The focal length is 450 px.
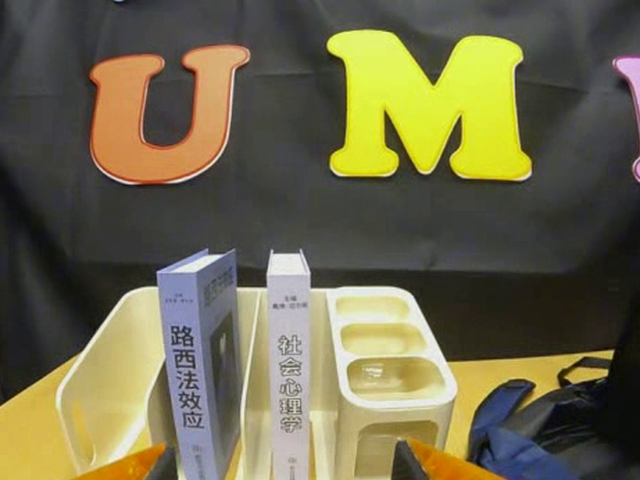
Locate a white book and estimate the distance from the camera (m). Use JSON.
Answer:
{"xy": [288, 371], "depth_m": 0.325}

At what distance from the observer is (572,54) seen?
0.670m

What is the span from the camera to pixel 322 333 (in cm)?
51.0

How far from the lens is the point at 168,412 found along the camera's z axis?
1.095ft

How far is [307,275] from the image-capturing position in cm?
31.6

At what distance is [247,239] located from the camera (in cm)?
71.9

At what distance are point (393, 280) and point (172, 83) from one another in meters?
0.553

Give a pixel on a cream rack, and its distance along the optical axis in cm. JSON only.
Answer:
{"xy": [381, 378], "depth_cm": 38.7}

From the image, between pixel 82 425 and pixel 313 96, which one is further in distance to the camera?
pixel 313 96

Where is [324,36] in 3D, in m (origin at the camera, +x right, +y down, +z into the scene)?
(0.013, -0.412, 0.706)

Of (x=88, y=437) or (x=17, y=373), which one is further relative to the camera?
(x=17, y=373)

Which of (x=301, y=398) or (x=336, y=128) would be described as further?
(x=336, y=128)

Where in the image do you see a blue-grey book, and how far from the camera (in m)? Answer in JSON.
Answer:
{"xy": [197, 371], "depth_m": 0.321}

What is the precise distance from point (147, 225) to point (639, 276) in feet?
2.984

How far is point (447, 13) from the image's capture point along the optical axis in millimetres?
687

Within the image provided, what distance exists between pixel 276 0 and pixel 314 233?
1.659 feet

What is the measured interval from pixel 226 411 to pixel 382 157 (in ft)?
1.665

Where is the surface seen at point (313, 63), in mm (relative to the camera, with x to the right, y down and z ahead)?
(-8, -351, 710)

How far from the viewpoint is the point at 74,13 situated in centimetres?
70.7

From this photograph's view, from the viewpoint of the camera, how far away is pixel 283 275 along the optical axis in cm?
31.5
